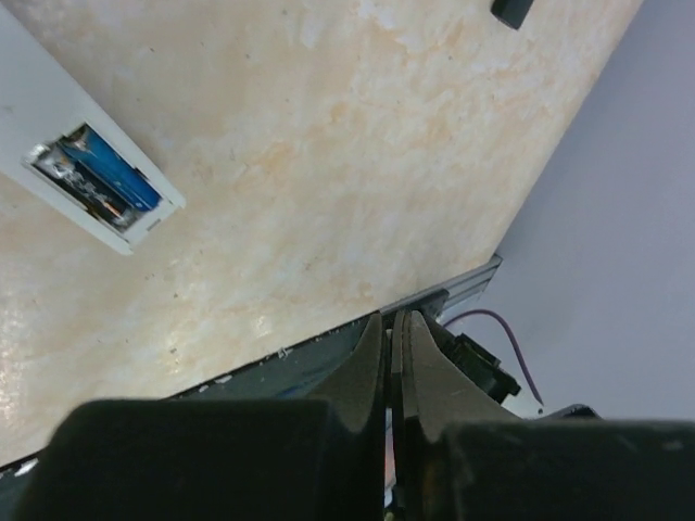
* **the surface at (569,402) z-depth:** 76.9 cm
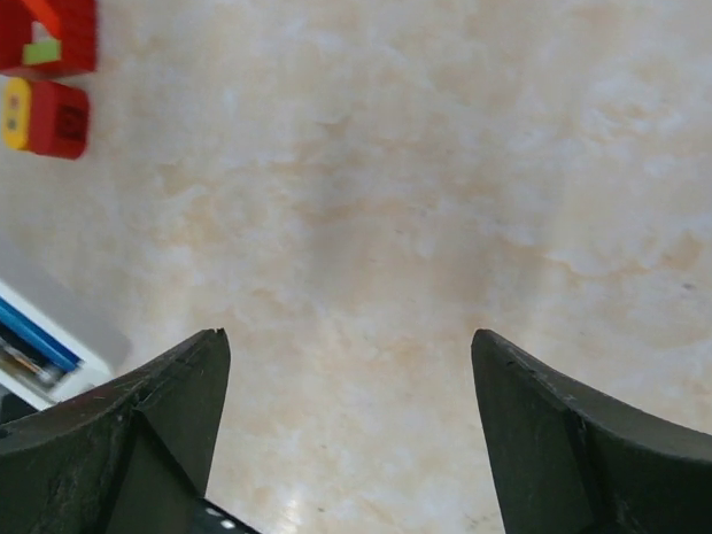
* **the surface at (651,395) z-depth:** 25.4 cm
